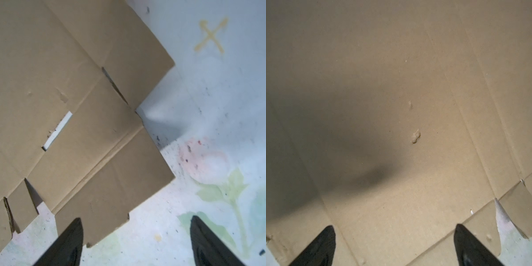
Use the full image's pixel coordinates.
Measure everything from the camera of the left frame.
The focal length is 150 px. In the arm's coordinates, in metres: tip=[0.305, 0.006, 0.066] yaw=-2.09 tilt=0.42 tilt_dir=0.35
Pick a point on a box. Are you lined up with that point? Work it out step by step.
Box: at (10, 92)
Where the gripper would land: (151, 183)
Gap right in the picture: about -0.164 m
Gap up in the picture: about 0.084 m
Picture right, in the arm's axes = (cos(yaw), sin(yaw)) = (cos(-2.09), sin(-2.09)) = (-0.496, -0.868)
Picture up, in the arm's axes = (-sin(yaw), cos(yaw)) = (0.868, -0.496)
Move = gap right * picture right + gap up * picture up = -0.164 * (-0.496, -0.868) + 0.084 * (0.868, -0.496) = (0.154, 0.101) m
Target = tip + move = (0.305, 0.006) + (0.154, 0.101) = (0.459, 0.107) m
Length of the move = sqrt(0.154^2 + 0.101^2) = 0.184 m
Lined up (within 0.02 m)? 0.184 >= 0.02, so no
